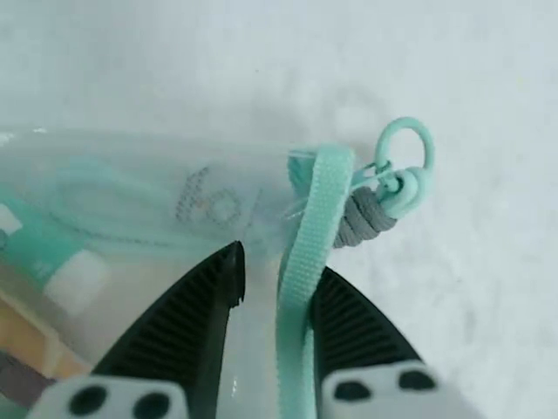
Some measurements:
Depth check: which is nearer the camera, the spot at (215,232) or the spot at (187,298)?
the spot at (187,298)
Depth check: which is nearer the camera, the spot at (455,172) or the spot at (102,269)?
the spot at (102,269)
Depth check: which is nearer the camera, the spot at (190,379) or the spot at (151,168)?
the spot at (190,379)
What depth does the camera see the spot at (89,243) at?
15.4 centimetres
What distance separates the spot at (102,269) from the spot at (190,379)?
8.9 centimetres
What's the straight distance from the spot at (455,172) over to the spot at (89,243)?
16.6 centimetres
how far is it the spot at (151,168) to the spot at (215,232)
3.5 centimetres
